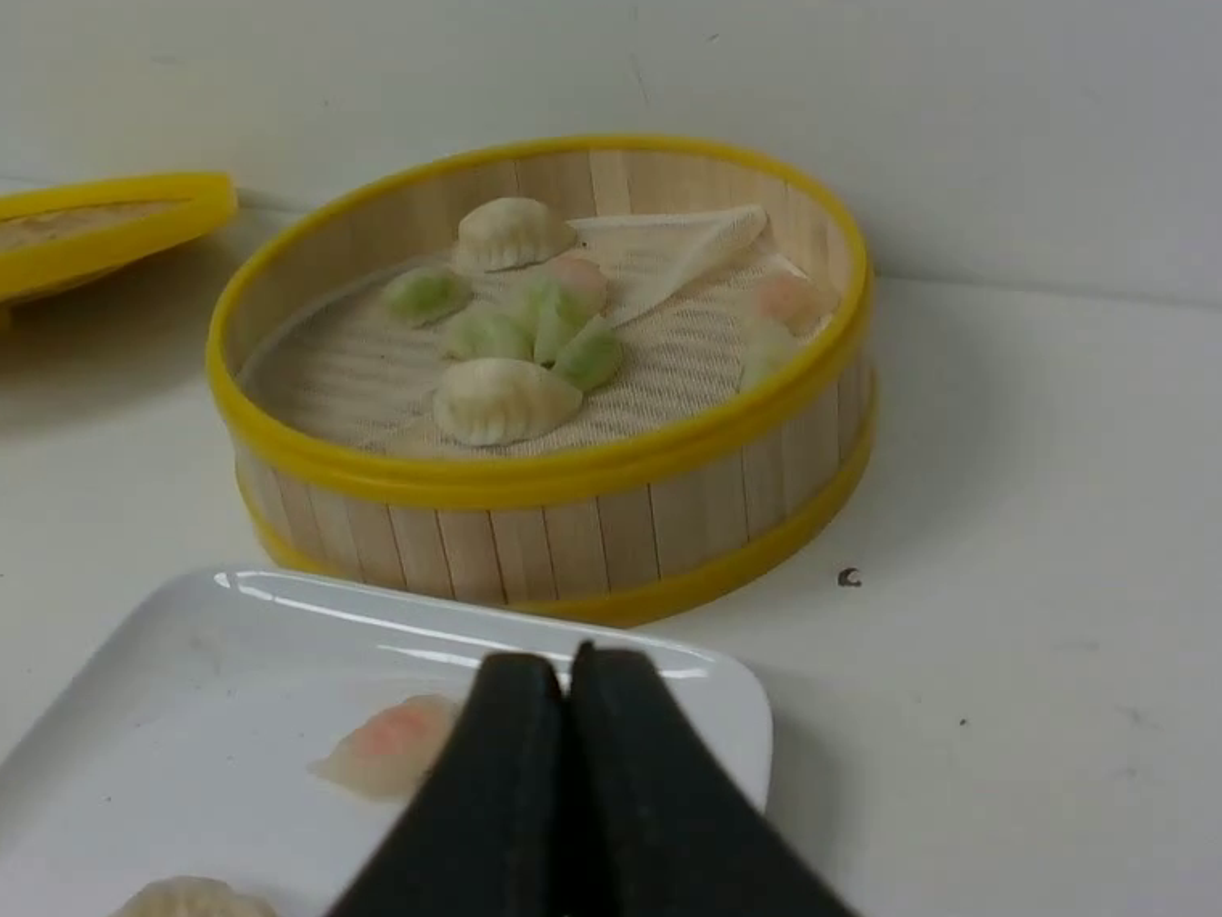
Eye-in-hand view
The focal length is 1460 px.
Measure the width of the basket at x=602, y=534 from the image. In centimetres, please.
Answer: About 25.1 centimetres.
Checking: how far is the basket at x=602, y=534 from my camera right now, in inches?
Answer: About 19.5 inches.
